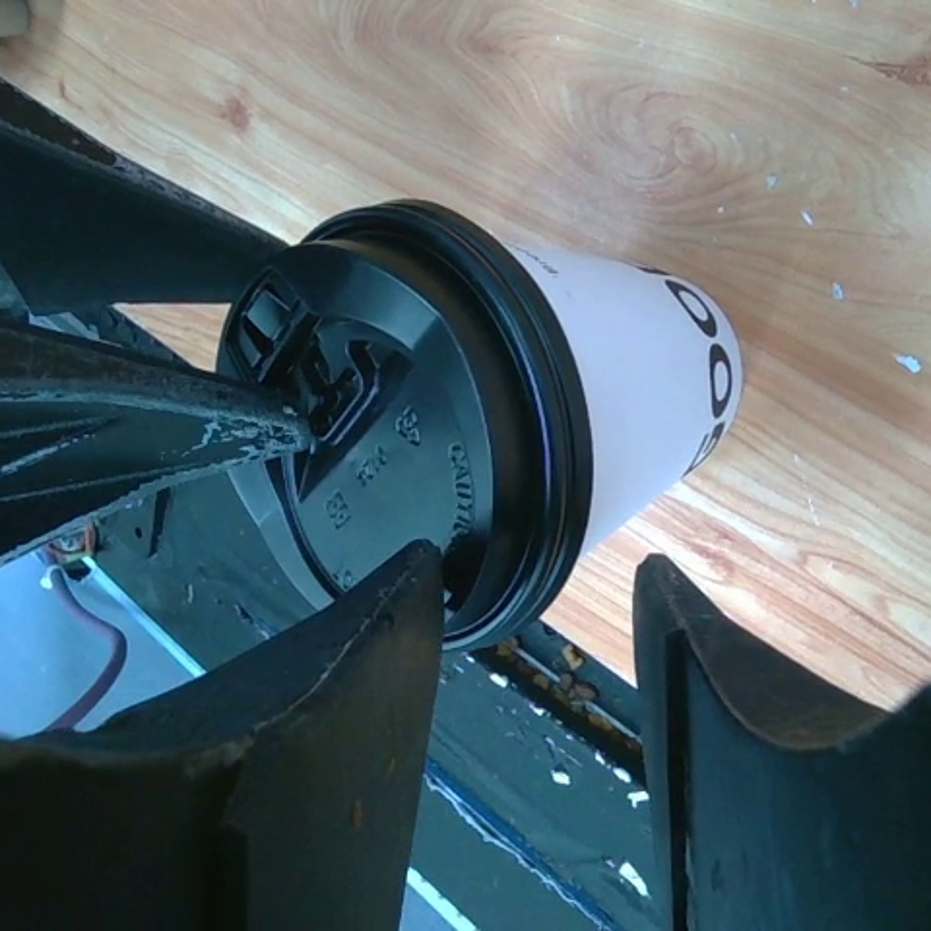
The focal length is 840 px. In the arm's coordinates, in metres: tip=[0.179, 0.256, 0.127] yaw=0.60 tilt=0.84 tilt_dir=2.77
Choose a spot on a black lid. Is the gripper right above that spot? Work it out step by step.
Black lid: pixel (392, 321)
Where the gripper would land: (537, 560)
Gap right in the image ~ -0.024 m
Gap up in the image ~ 0.043 m
Image right, in the arm's axes = (cos(yaw), sin(yaw)) = (cos(0.60), sin(0.60)) = (0.825, 0.565)
Image up, in the arm's axes = (-sin(yaw), cos(yaw)) = (-0.565, 0.825)
Move = gap right * image right + gap up * image up = -0.024 * (0.825, 0.565) + 0.043 * (-0.565, 0.825) = (-0.044, 0.022) m
Goal = tip + move = (0.179, 0.256) + (-0.044, 0.022) = (0.135, 0.278) m
Distance to move = sqrt((-0.044)**2 + 0.022**2) = 0.049 m
Lined up (within 0.02 m)? 0.049 >= 0.02, so no
